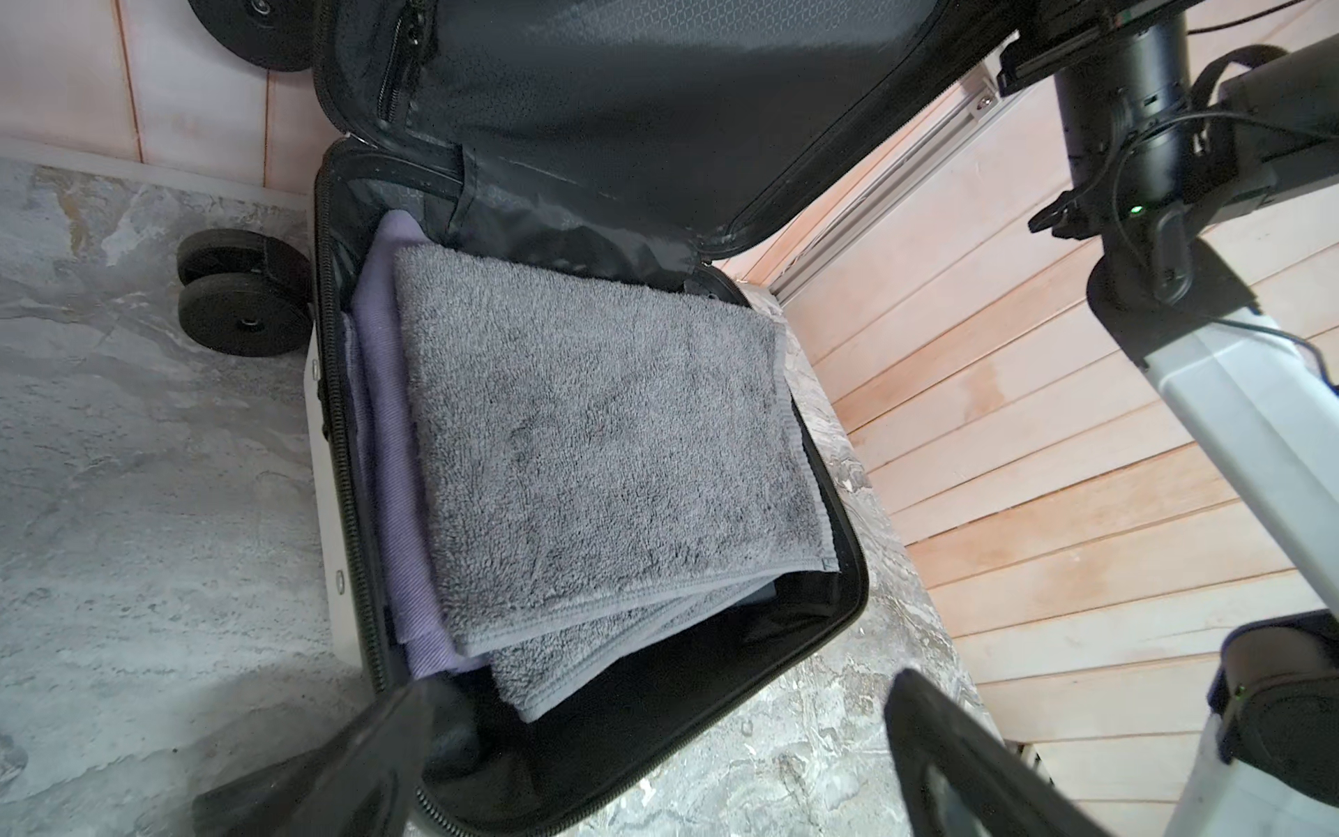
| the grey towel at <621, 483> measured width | 7.4 inches. |
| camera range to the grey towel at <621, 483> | 10.6 inches. |
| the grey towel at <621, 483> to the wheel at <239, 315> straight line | 8.8 inches. |
